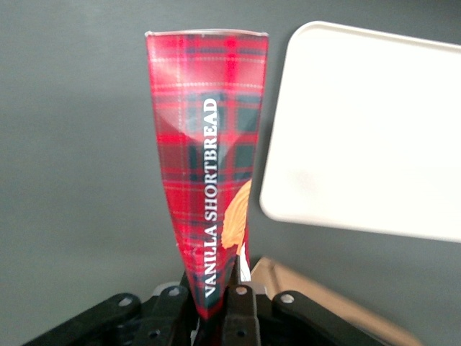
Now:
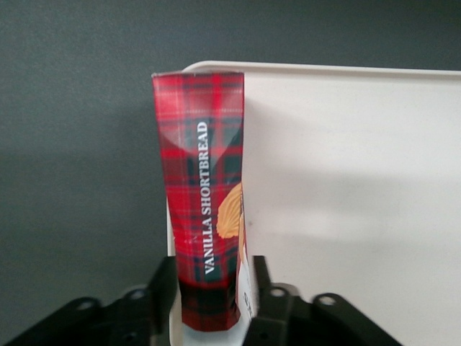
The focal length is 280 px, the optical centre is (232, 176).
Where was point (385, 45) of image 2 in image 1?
[426, 25]
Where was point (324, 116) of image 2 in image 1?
[379, 67]
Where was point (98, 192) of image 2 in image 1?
hidden
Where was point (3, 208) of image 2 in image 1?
hidden
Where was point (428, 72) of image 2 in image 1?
[450, 46]
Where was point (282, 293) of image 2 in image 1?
on the gripper
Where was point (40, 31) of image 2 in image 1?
out of view
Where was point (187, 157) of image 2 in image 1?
moved
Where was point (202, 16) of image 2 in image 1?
out of view
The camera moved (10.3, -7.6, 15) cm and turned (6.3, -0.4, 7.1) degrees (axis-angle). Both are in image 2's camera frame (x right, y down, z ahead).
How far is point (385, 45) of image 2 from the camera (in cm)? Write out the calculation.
In image 1: (426, 25)
Lens distortion: small
With the camera's turn undone = (426, 25) rotated by (-6.3, 0.4, -7.1) degrees = (401, 41)
Shift in x = 401 − 385 = 16 px
Pixels from centre = 401 − 232 = 169 px
Depth = (focal length × move right − pixels from centre × move ahead) ÷ shift = (280 × 10.3 − 169 × 15) ÷ 16 = (2884 − 2535) ÷ 16 = 349 ÷ 16 = 21.8 cm
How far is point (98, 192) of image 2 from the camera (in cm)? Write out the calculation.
In image 1: hidden, so can't triangulate
Depth by eye ≈ 22.9 cm
